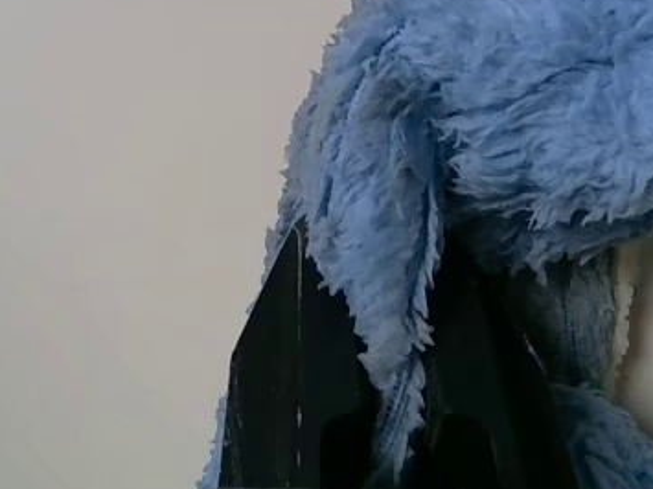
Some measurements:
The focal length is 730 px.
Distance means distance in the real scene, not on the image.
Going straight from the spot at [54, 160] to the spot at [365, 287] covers 5 inches.
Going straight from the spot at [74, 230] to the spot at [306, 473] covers 5 inches.
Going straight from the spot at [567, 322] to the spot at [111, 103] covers 5 inches.
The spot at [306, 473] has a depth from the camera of 3 inches.
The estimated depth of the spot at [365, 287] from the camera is 4 inches.
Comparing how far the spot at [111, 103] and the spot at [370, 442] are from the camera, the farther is the spot at [111, 103].
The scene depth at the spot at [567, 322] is 4 inches.
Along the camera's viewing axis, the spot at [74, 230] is 7 inches out.
